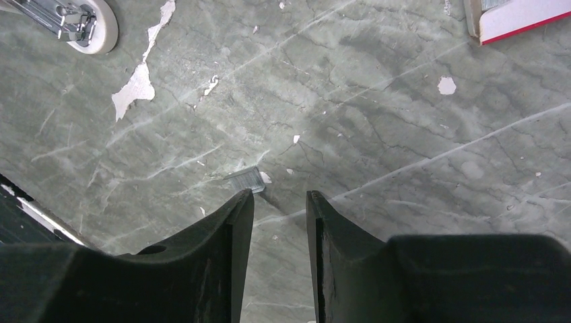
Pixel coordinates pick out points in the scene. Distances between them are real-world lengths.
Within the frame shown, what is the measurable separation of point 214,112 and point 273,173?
4.3 centimetres

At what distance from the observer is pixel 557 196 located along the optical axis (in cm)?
12.5

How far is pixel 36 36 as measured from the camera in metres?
0.15

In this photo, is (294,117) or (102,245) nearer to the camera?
(294,117)

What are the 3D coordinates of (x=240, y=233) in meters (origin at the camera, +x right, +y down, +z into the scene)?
(-0.019, 0.029, 0.113)

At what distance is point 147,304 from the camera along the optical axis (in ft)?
0.16

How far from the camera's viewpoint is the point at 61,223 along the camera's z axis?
0.21 meters

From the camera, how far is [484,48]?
0.364ft

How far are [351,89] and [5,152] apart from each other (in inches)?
9.00

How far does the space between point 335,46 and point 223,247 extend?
0.09 meters

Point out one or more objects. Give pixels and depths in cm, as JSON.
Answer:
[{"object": "bench", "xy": [376, 134], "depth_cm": 13.3}]

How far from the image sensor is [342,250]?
0.227 ft

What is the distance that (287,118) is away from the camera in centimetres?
14.0

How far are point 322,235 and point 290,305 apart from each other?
0.403ft

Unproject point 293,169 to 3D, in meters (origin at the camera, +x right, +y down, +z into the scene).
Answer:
(0.001, 0.005, 0.149)

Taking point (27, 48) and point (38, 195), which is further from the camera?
point (38, 195)

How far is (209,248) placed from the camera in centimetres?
7.5

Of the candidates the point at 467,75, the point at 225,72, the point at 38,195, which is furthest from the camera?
the point at 38,195
